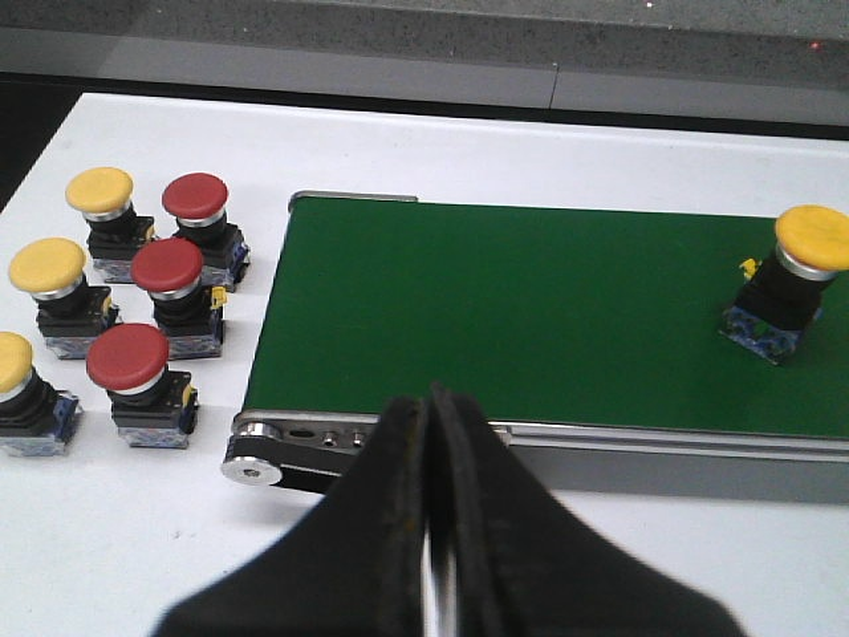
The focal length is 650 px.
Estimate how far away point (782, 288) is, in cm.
31.2
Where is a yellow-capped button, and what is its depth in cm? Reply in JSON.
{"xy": [812, 232], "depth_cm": 29.9}
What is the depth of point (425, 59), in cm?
53.4
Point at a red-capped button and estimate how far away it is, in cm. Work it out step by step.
Location: (128, 354)
Opposite edges: (86, 357), (167, 357)
Apparent size = 167 - 86 = 81 px
True size ≈ 3.7 cm
Distance from the camera = focal length * true size / apparent size = 650 * 3.7 / 81 = 29.7 cm
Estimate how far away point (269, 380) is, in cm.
31.8
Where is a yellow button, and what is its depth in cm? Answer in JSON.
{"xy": [48, 264], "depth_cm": 35.1}
